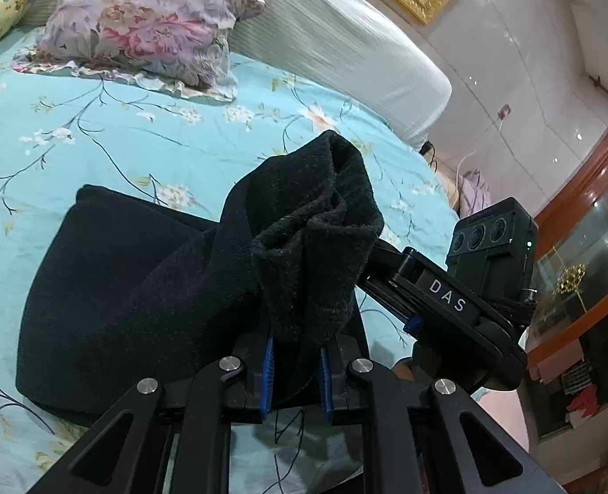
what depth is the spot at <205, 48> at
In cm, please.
35.6 cm
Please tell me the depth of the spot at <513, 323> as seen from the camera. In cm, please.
11.5 cm
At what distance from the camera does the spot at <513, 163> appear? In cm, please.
138.9 cm
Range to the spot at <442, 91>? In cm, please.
73.3 cm
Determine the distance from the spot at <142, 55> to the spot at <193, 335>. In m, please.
0.454 m
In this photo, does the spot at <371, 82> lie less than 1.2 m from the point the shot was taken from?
yep
